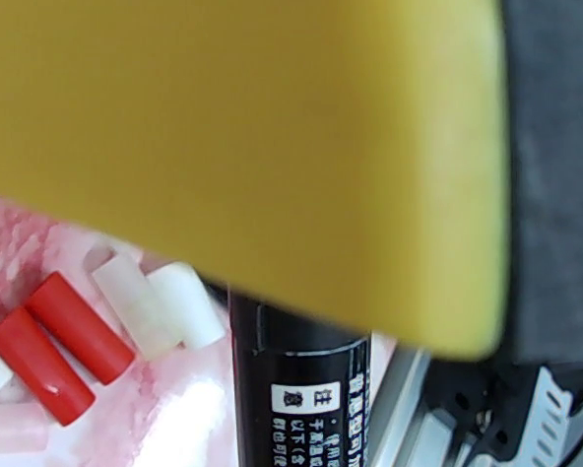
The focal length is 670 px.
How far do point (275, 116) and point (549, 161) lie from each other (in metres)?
0.012

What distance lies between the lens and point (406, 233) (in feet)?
0.088

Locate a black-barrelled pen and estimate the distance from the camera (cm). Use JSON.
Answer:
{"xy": [301, 434], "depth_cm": 6.6}

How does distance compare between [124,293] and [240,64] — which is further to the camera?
[124,293]

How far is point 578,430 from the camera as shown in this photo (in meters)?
0.367

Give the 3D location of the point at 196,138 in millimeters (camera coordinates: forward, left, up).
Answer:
(30, 4, 4)

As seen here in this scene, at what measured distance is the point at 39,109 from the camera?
0.034m

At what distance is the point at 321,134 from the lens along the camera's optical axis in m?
0.027

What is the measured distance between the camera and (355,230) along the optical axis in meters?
0.028

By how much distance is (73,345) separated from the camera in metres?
0.199

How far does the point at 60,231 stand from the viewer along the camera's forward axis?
217 millimetres

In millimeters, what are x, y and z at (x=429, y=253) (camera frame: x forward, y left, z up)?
(27, -6, -1)

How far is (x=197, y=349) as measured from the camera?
23.7 cm

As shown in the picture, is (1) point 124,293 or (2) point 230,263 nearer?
(2) point 230,263

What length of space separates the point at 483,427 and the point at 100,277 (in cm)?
19.4

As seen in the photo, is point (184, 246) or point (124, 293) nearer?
point (184, 246)

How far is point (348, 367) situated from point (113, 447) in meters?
0.166

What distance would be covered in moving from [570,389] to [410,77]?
39.5 centimetres
